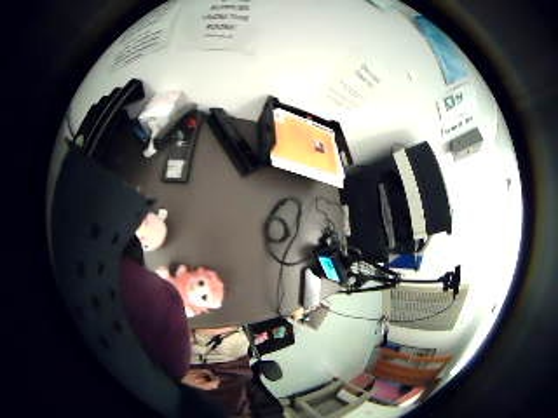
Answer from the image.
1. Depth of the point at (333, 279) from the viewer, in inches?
About 16.2 in
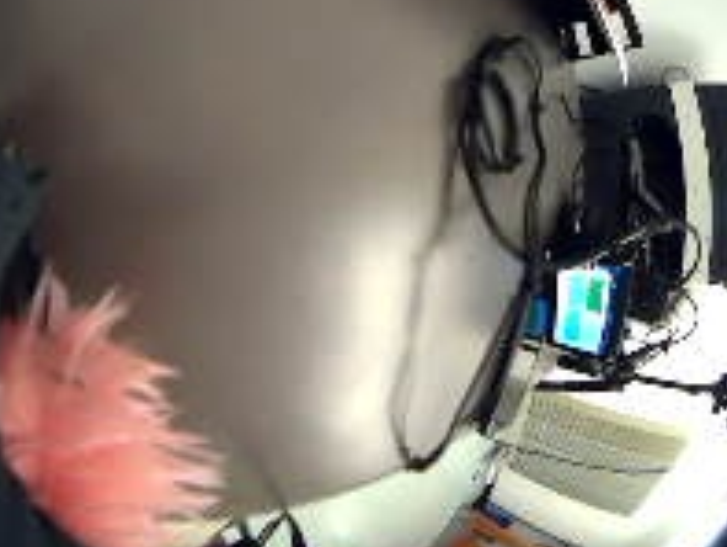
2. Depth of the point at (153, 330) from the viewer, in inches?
About 3.8 in
